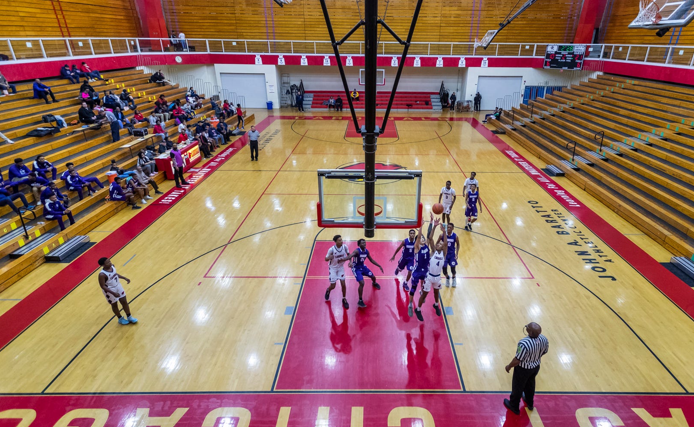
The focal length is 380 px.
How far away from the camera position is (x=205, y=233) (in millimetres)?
10596

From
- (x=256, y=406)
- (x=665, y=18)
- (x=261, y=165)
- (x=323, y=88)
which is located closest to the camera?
(x=256, y=406)

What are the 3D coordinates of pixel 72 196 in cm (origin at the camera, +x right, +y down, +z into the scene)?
(-790, -52, 1160)

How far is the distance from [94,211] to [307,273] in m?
6.94

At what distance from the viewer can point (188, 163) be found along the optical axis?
15.8 metres

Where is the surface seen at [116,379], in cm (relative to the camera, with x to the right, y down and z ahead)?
(-344, 250, 604)

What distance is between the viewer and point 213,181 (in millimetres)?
14472

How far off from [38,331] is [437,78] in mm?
27772

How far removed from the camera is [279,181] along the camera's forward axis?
1436 centimetres

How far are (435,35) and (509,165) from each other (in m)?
16.4

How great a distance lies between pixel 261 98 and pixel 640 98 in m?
23.2

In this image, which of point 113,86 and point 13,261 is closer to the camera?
point 13,261

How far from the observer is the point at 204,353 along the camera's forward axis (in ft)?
21.3

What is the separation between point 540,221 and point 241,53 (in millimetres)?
23178

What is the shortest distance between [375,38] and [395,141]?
49.9 feet

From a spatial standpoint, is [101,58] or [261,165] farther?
[101,58]

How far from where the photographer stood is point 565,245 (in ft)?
30.8

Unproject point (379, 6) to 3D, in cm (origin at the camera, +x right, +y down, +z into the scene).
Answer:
(258, -1598, 2887)

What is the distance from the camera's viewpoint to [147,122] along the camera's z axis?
56.5ft

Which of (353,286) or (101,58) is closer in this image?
(353,286)

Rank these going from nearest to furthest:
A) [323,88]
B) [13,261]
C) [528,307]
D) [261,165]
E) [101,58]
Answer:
[528,307]
[13,261]
[261,165]
[101,58]
[323,88]

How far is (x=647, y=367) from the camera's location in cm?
572

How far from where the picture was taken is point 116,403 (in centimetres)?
566
